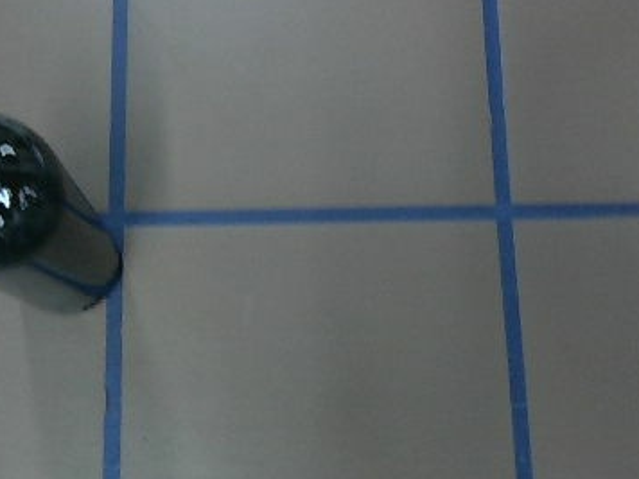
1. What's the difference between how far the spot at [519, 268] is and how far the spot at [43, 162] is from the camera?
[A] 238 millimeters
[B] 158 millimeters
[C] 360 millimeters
B
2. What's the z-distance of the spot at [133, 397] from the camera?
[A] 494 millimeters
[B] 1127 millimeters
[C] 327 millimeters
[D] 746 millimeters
A
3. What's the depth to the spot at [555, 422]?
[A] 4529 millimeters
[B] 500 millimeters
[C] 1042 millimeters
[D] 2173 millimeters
B
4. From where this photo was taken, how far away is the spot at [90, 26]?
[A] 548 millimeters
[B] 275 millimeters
A
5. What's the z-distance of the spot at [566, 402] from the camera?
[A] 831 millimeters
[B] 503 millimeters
B
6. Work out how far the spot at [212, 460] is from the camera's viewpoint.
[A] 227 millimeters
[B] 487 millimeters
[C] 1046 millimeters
B
